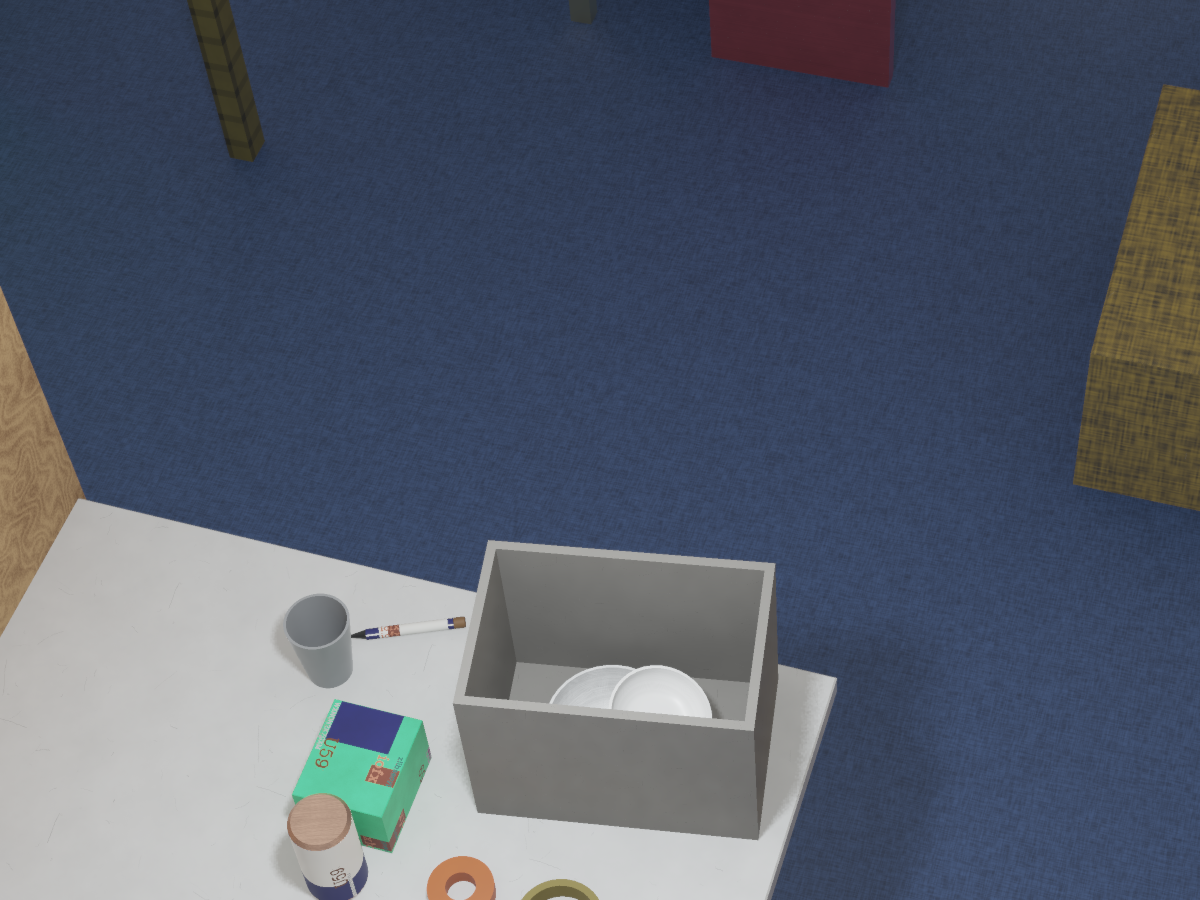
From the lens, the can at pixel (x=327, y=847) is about 2.4 meters away.
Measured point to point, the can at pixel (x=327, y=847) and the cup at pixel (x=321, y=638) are 0.3 meters apart.
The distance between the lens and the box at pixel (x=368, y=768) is 2.5 meters.
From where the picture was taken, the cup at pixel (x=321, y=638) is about 2.7 meters away.
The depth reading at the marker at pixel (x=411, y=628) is 2.7 meters.
